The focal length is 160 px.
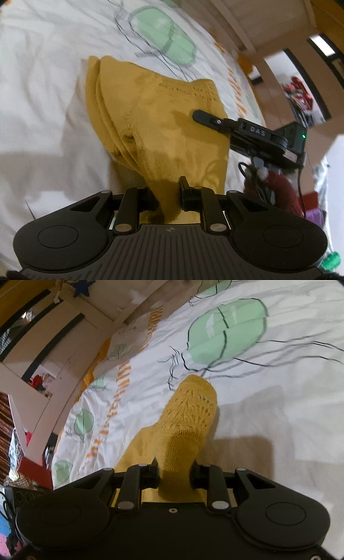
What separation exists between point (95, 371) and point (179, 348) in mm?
647

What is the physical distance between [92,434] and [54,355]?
2.430 ft

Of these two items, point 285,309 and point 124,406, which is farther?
point 124,406

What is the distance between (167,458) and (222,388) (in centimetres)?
16.0

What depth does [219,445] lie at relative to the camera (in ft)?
0.61

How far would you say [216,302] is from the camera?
0.39 metres

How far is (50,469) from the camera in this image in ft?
2.40

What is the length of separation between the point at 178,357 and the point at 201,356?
9.4cm

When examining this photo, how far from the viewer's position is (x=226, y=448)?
0.18 m

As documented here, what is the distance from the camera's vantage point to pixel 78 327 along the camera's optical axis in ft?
3.03

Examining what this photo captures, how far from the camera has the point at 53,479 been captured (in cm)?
50.3

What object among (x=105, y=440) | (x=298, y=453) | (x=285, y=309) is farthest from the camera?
(x=105, y=440)

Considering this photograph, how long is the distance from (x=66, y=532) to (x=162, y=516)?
35 mm

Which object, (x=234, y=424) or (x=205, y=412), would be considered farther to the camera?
(x=234, y=424)

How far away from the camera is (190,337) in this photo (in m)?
0.39

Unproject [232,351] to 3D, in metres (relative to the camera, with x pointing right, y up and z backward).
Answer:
(0.104, 0.122, -0.252)

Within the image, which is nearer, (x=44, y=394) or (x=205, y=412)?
(x=205, y=412)

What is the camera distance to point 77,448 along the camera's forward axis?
571 millimetres

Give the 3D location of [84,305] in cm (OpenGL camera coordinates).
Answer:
(-75.0, 96.1, -92.6)

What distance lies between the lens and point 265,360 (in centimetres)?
18.8

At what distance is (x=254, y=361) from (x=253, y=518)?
0.22 m

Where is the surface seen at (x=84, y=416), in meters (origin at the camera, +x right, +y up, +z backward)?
(-0.407, 0.021, -0.647)

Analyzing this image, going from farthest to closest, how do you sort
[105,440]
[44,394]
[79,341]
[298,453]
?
[79,341] → [44,394] → [105,440] → [298,453]
